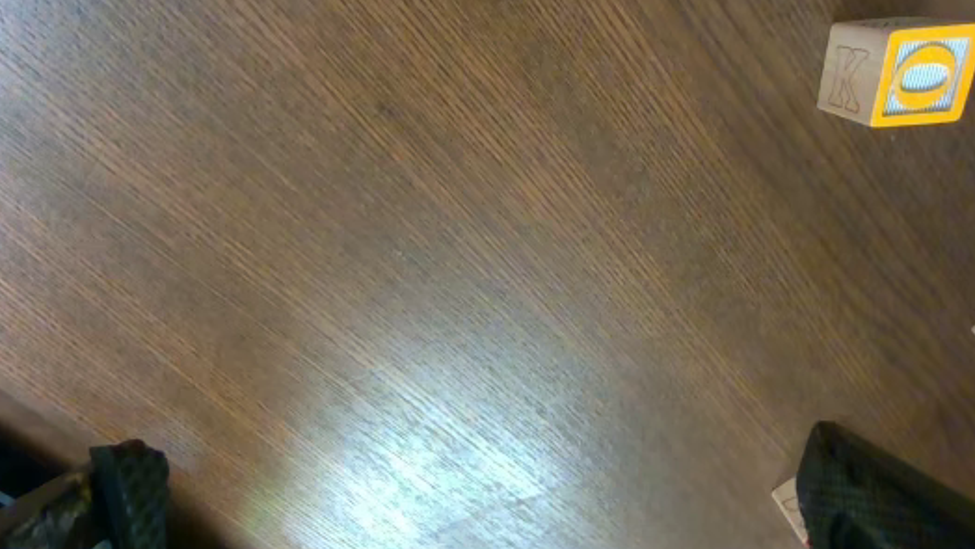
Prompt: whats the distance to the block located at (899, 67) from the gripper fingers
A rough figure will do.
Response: That's about 19 centimeters.

